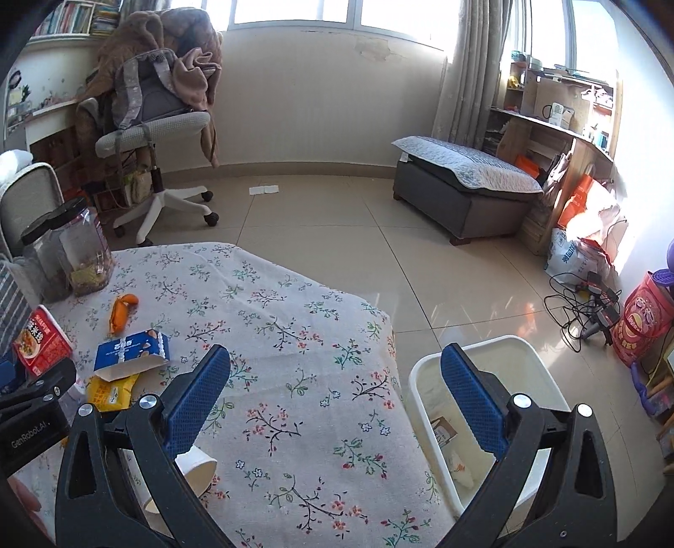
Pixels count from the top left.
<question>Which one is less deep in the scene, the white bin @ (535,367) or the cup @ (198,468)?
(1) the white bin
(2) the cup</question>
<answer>(2) the cup</answer>
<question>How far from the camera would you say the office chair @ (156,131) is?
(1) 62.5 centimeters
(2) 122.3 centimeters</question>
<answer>(1) 62.5 centimeters</answer>
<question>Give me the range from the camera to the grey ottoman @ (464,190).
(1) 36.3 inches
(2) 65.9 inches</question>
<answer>(1) 36.3 inches</answer>
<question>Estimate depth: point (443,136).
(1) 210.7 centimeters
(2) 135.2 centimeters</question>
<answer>(2) 135.2 centimeters</answer>
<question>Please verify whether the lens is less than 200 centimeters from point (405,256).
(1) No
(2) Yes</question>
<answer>(2) Yes</answer>
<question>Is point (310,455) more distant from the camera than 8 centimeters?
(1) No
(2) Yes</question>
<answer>(2) Yes</answer>
